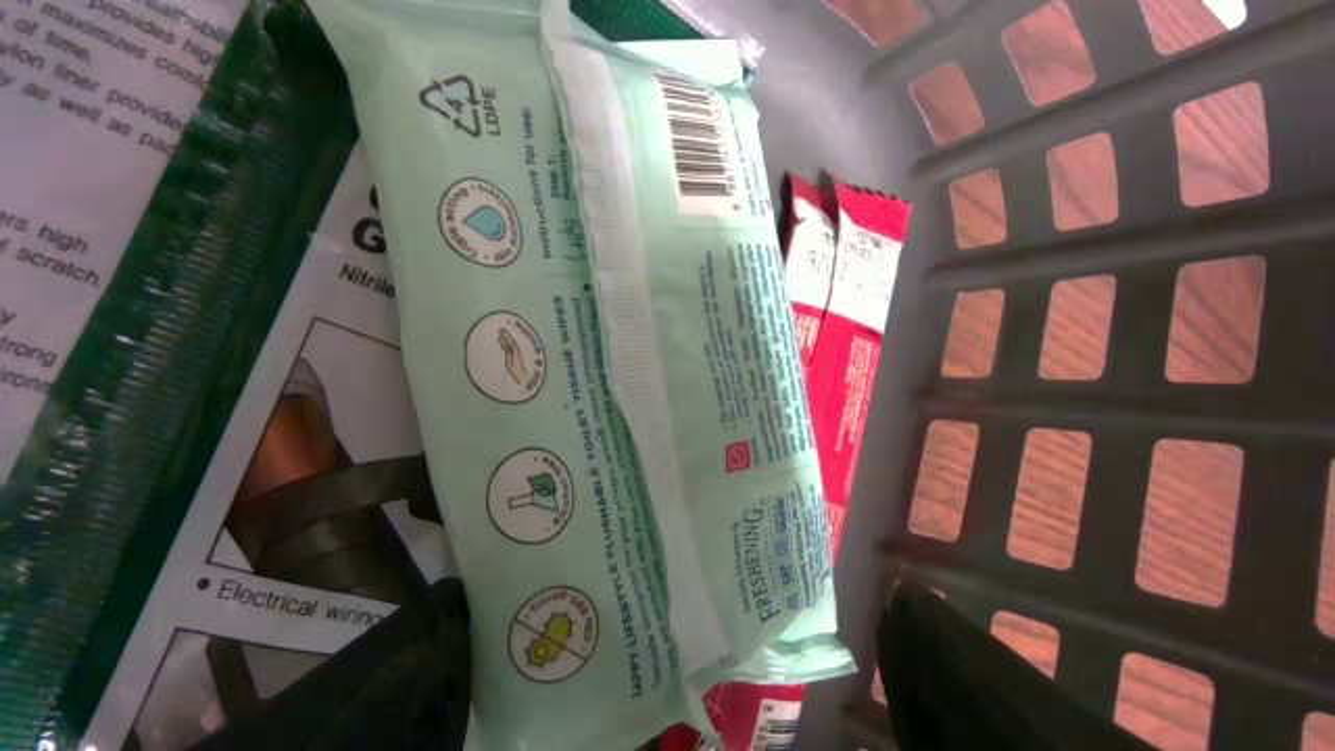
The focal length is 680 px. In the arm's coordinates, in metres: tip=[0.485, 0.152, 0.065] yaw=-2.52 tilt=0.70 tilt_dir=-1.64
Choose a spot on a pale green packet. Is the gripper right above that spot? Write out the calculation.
Pale green packet: pixel (526, 437)
Spot straight below the gripper: (654, 609)
Error right in the picture ~ -0.017 m
Error up in the picture ~ 0.024 m
Picture right, in the arm's axes = (cos(yaw), sin(yaw)) = (cos(-2.52), sin(-2.52)) = (-0.813, -0.582)
Picture up, in the arm's axes = (-sin(yaw), cos(yaw)) = (0.582, -0.813)
Move = error right * picture right + error up * picture up = -0.017 * (-0.813, -0.582) + 0.024 * (0.582, -0.813) = (0.028, -0.010) m
New position = tip + move = (0.485, 0.152) + (0.028, -0.010) = (0.513, 0.142) m
Length of the move = sqrt(0.028**2 + (-0.010)**2) = 0.030 m
Lined up (within 0.02 m)? 0.030 >= 0.02, so no
